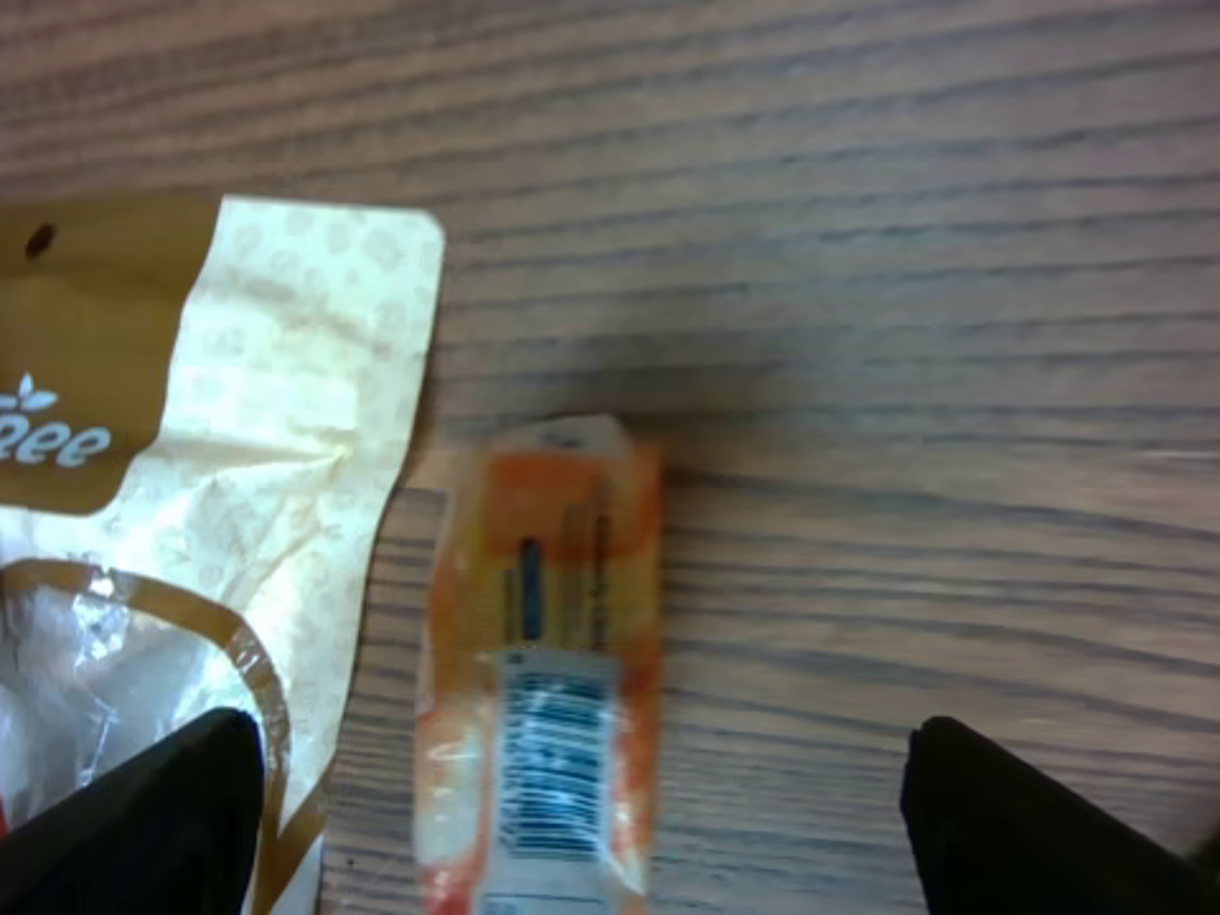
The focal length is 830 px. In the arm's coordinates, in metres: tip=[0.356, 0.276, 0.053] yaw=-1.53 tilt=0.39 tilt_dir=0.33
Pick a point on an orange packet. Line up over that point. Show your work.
Orange packet: pixel (537, 690)
Where the gripper would land: (597, 730)
Offset right in the image ≈ -0.007 m
Offset up in the image ≈ 0.004 m
Image right, in the arm's axes = (cos(yaw), sin(yaw)) = (cos(-1.53), sin(-1.53)) = (0.041, -0.999)
Image up, in the arm's axes = (-sin(yaw), cos(yaw)) = (0.999, 0.041)
Move = offset right * image right + offset up * image up = -0.007 * (0.041, -0.999) + 0.004 * (0.999, 0.041) = (0.004, 0.007) m
Goal = tip + move = (0.356, 0.276) + (0.004, 0.007) = (0.360, 0.283) m
Distance to move = sqrt(0.004^2 + 0.007^2) = 0.008 m
Already lined up (within 0.02 m)? 0.008 < 0.02, so yes
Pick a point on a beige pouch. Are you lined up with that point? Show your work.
Beige pouch: pixel (166, 344)
Where the gripper would land: (597, 730)
Offset right in the image ≈ -0.081 m
Offset up in the image ≈ 0.051 m
Image right, in the arm's axes = (cos(yaw), sin(yaw)) = (cos(-1.53), sin(-1.53)) = (0.041, -0.999)
Image up, in the arm's axes = (-sin(yaw), cos(yaw)) = (0.999, 0.041)
Move = offset right * image right + offset up * image up = -0.081 * (0.041, -0.999) + 0.051 * (0.999, 0.041) = (0.048, 0.083) m
Goal = tip + move = (0.356, 0.276) + (0.048, 0.083) = (0.404, 0.359) m
Distance to move = sqrt(0.048^2 + 0.083^2) = 0.096 m
Lined up (within 0.02 m)? 0.096 >= 0.02, so no
